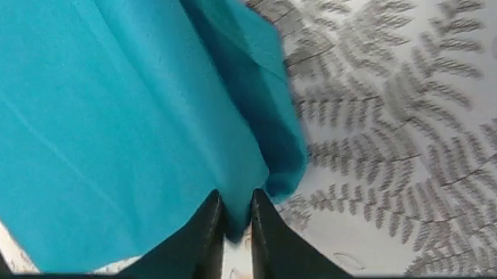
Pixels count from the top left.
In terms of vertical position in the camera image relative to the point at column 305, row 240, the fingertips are further up.
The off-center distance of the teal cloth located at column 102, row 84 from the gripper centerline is 6.1 centimetres left.
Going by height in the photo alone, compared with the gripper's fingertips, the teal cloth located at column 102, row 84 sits higher.
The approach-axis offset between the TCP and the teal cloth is 6.6 centimetres.
